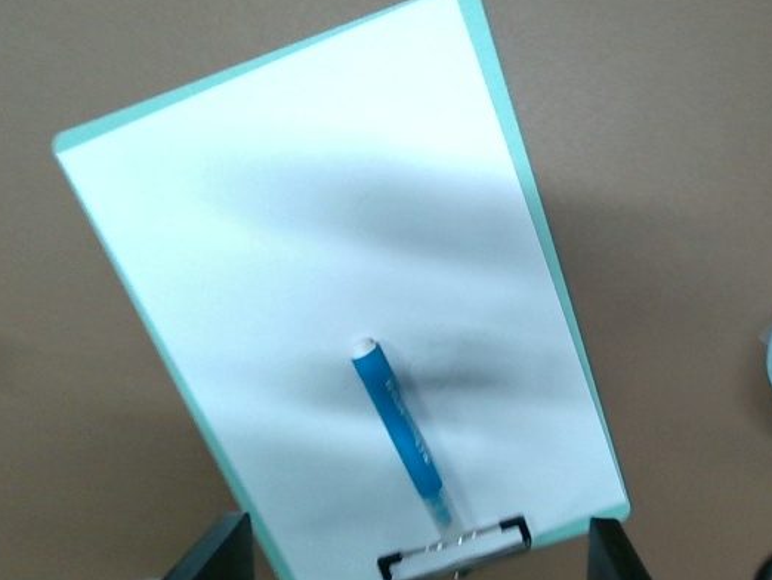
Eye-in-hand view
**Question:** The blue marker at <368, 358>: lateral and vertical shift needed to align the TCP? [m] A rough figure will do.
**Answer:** 0.04 m to the left, 0.02 m up

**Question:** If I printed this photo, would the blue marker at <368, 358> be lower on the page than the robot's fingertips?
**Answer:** no

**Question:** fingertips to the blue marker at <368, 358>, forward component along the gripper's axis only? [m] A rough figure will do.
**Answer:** 0.14 m

